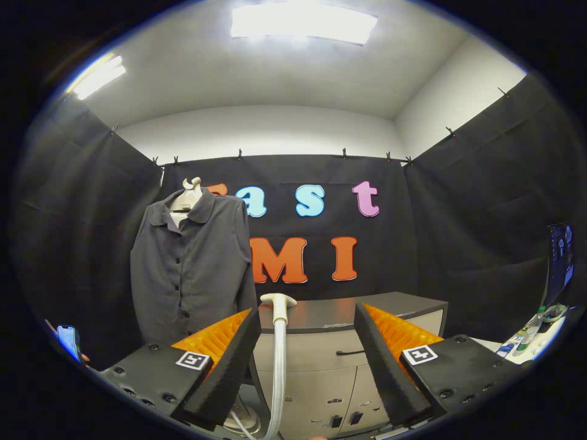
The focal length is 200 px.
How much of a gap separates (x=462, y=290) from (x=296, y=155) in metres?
1.68

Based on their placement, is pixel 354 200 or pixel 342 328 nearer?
pixel 342 328

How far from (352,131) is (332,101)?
25.67 inches

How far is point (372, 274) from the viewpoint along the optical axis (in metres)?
1.26

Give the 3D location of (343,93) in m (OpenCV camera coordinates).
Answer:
(0.665, -2.057, 2.220)

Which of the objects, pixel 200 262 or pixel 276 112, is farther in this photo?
pixel 276 112

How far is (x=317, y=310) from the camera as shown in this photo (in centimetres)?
57.3

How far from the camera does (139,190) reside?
3.849 ft

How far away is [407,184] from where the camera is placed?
1.48 metres

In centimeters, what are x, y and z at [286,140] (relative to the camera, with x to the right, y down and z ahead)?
(-9.9, -112.7, 228.9)

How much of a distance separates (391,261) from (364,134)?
2038mm

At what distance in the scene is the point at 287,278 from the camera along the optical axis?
1.26 m

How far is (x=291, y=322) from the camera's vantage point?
1.540ft

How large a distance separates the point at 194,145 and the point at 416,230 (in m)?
2.71

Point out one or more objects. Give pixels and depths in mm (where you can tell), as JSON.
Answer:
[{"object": "lit screen", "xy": [560, 256]}, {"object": "phone", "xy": [67, 340]}, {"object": "dark grey button-up shirt", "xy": [191, 269], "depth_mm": 575}]

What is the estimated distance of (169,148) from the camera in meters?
2.19

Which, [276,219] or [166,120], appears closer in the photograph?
[276,219]

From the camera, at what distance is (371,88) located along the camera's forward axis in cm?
202.0
